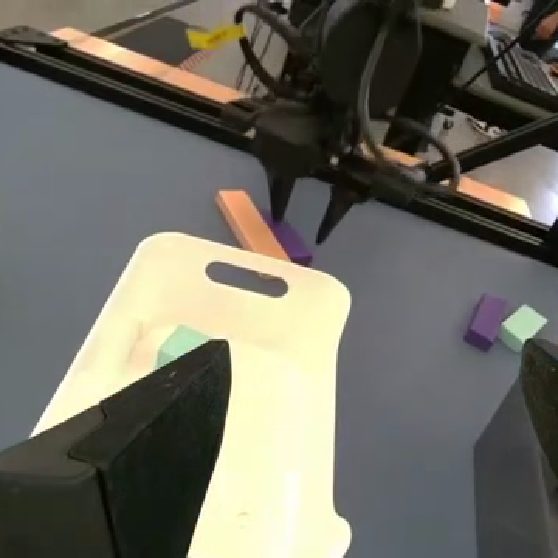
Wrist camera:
Input: After the wrist spins the camera half a turn around its viewing axis, where would the purple block at [489, 312] be relative to the salmon-orange bar: right or left?
Output: left
Input: Pushing the teal block at [523, 324] in a straight line until it touches the salmon-orange bar: which way does the teal block at [523, 324] travel in the camera's view, left or right?
Output: left
Input: If the camera swivels sideways, in which direction, right or left, does the purple block at [489, 312] get centred before it is lost?
Output: right
Input: In a NumPy image array indexed as img[row, col] with row 0 at the top, is the row index of the teal block at [523, 324] smaller than that of the salmon-orange bar?
Output: no
Input: Facing the lens head-on, would the teal block at [523, 324] be off to your left or right?
Output: left
